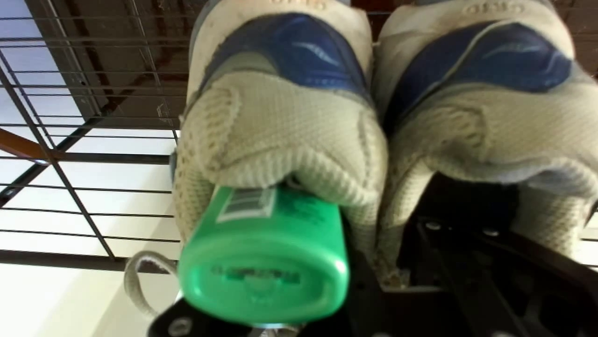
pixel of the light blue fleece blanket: Light blue fleece blanket not found
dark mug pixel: Not in view
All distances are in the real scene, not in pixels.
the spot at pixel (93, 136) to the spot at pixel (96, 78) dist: 9.9 cm
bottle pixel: (261, 262)
